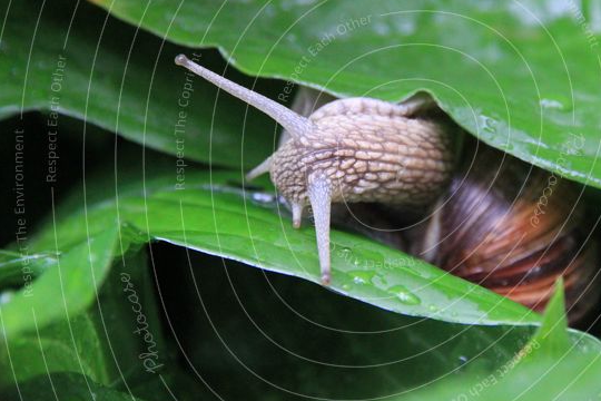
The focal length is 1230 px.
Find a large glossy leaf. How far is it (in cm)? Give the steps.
Location: (238, 243)
Endpoints: (33, 243), (537, 319)
Span in the image = √((537 - 33)² + (319 - 243)²) = 510 px
Actual span ≈ 7.5 cm
Distance = focal length · actual span / span in the image = 1230 · 7.5 / 510 = 18.1 cm
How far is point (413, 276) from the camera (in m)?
0.179
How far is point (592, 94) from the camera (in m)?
0.201
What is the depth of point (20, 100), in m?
0.202
